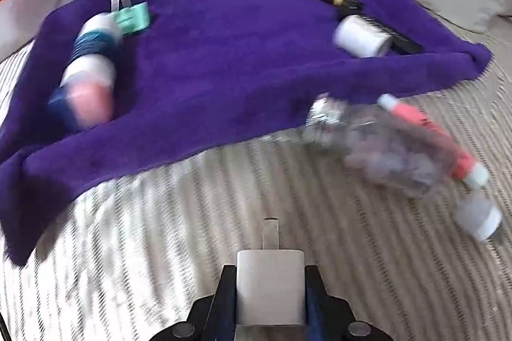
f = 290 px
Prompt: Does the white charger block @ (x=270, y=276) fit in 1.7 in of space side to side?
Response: yes

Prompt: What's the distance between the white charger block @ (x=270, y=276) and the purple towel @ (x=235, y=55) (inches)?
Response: about 6.4 in

